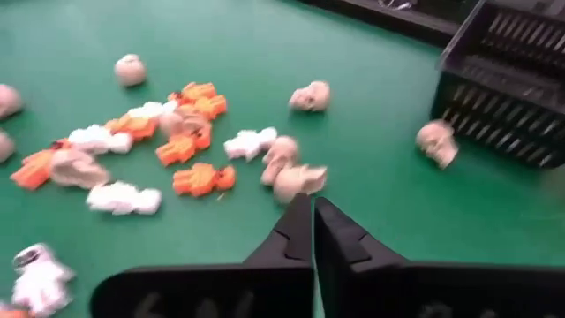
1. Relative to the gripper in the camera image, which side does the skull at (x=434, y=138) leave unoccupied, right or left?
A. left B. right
A
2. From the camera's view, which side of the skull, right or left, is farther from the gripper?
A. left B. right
B
